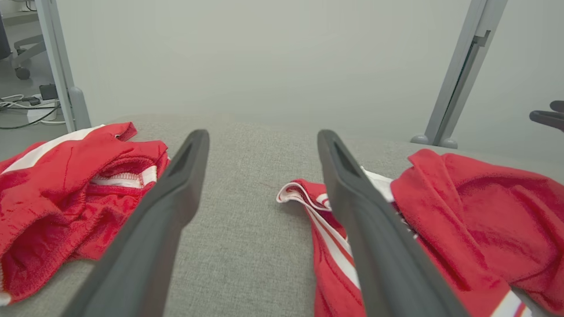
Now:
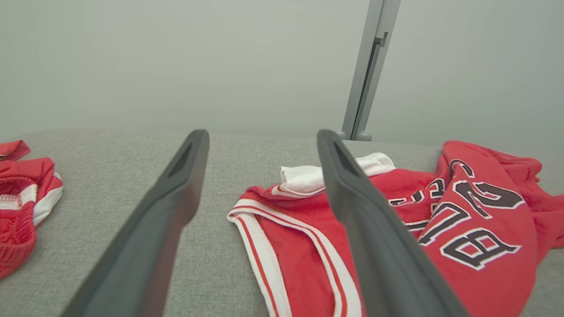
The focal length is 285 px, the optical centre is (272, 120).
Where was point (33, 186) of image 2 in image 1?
[153, 167]
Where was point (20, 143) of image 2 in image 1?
[130, 125]
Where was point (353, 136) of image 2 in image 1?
[437, 139]
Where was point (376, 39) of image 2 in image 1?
[475, 37]
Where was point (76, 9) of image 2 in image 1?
[170, 1]
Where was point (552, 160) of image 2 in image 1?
out of view
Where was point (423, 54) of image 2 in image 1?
[529, 56]
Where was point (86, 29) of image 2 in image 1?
[177, 20]
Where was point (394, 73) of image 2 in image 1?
[491, 77]
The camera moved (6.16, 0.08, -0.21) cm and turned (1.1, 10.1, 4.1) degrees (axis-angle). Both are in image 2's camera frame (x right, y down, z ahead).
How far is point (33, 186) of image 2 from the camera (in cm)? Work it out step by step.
Match in image 1: (153, 167)
Lens distortion: too large to triangulate
Estimated depth ≈ 25.7 cm
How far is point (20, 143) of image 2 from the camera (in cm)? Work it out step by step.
Match in image 1: (130, 125)
Lens distortion: too large to triangulate
Estimated depth ≈ 35.4 cm
